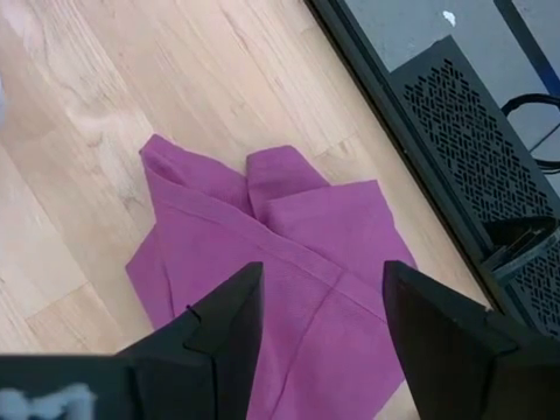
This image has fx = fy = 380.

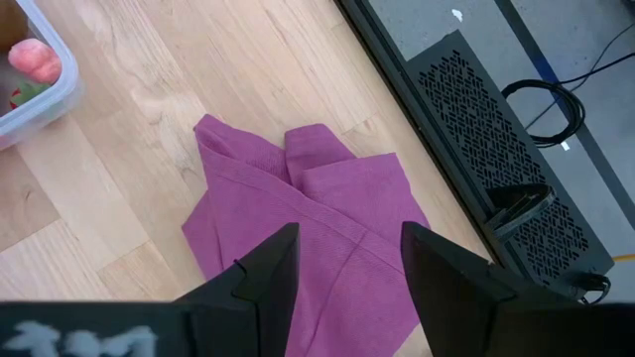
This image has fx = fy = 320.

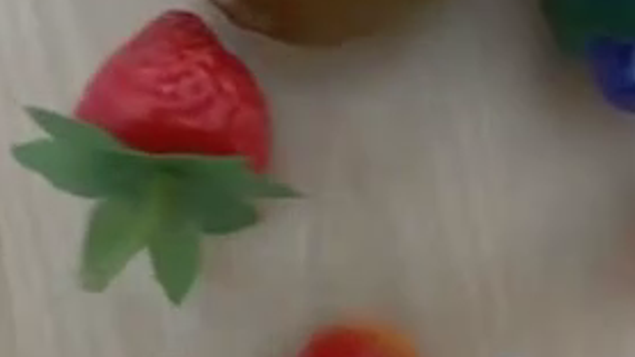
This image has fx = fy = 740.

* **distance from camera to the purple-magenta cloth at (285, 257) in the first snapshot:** 25.0 centimeters
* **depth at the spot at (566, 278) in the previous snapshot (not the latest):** 62.3 centimeters
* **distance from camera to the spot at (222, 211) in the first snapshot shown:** 24.1 centimeters
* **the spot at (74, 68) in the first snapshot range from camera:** 27.6 centimeters
